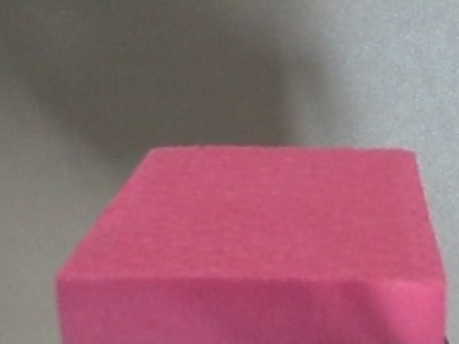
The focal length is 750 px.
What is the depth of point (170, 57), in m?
0.247
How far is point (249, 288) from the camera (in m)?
0.109
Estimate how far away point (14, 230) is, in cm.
25.4
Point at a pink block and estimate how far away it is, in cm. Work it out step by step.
Position in the image: (251, 302)
Opposite edges: (64, 340), (442, 340)
Size in pixels = 442 − 64 = 378 px
Actual size ≈ 5.7 cm
Depth = focal length × actual size / size in pixels = 750 × 5.7 / 378 = 11.3 cm
